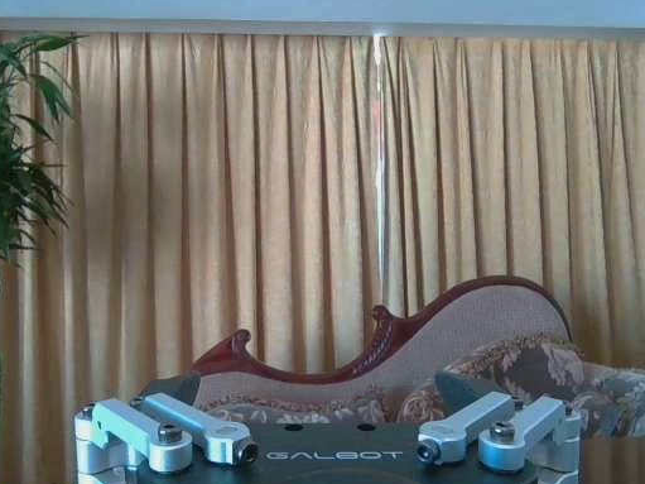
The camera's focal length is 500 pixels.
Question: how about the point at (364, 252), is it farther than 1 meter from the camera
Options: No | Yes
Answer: Yes

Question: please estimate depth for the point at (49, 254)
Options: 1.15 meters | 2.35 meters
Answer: 2.35 meters

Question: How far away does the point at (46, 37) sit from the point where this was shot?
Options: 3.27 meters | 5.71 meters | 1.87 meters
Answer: 1.87 meters

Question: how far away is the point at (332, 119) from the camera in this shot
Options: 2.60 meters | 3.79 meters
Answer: 2.60 meters

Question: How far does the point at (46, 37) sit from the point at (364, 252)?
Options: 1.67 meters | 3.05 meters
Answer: 1.67 meters

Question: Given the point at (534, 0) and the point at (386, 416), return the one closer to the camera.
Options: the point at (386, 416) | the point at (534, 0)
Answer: the point at (386, 416)

